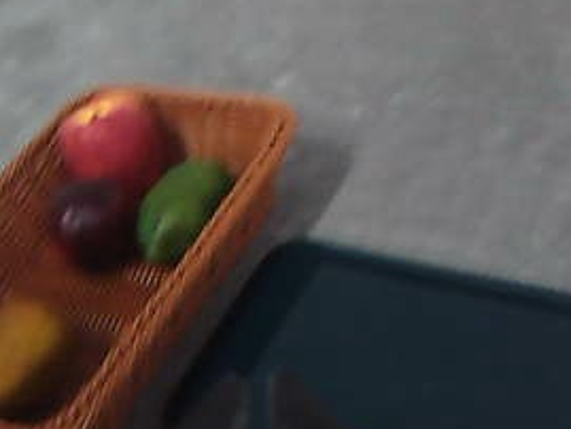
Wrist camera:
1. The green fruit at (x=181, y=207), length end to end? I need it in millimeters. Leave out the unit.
74
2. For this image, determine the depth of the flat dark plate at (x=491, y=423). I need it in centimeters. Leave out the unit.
48.1
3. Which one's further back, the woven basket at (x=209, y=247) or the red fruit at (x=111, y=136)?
red fruit
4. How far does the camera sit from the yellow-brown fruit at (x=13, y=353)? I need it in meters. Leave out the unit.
0.526
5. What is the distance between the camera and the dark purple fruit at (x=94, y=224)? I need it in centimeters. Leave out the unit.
60.0
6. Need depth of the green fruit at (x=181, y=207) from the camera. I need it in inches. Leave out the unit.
23.1
